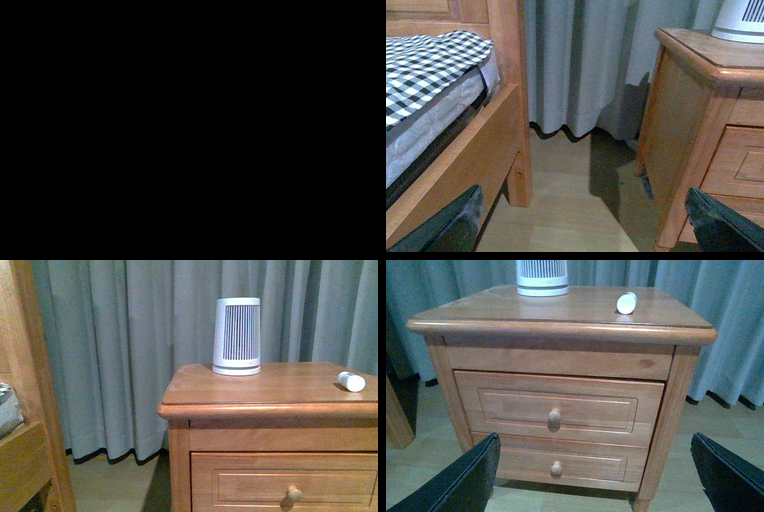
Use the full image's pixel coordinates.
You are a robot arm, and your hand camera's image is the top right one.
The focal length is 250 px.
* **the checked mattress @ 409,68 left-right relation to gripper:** Left.
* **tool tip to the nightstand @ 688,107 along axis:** 35.5 centimeters.
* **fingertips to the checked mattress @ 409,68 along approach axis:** 24.4 centimeters.
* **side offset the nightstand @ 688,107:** Right: 22.6 centimeters.
